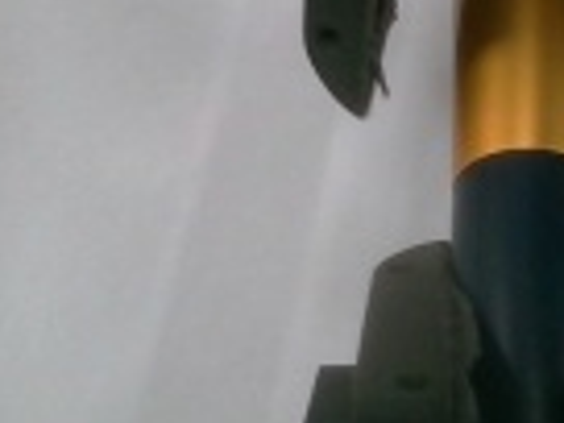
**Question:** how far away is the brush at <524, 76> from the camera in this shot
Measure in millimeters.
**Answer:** 93 millimeters.

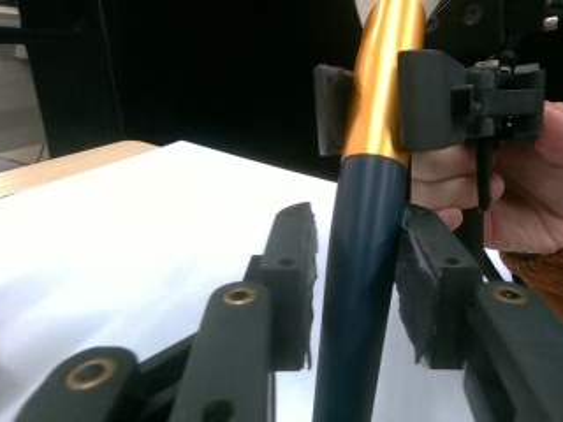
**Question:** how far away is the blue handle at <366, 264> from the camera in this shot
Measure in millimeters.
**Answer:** 81 millimeters.

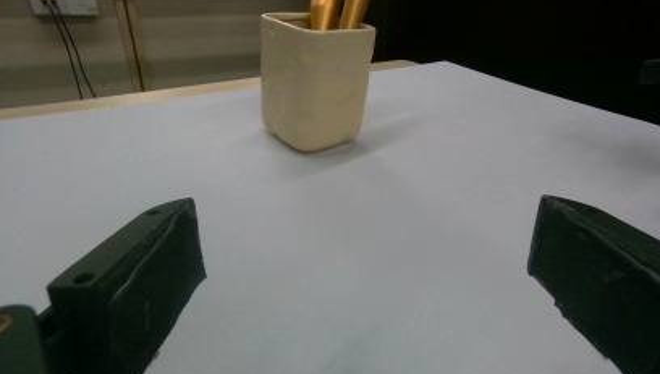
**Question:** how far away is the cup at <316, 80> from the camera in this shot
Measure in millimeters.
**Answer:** 287 millimeters.

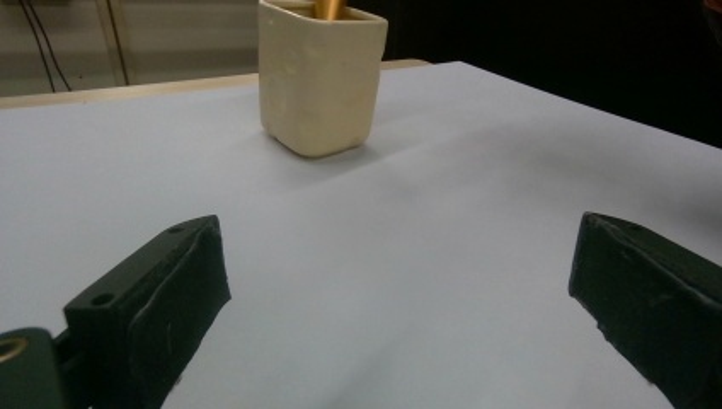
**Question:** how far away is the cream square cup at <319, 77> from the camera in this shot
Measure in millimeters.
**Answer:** 268 millimeters.

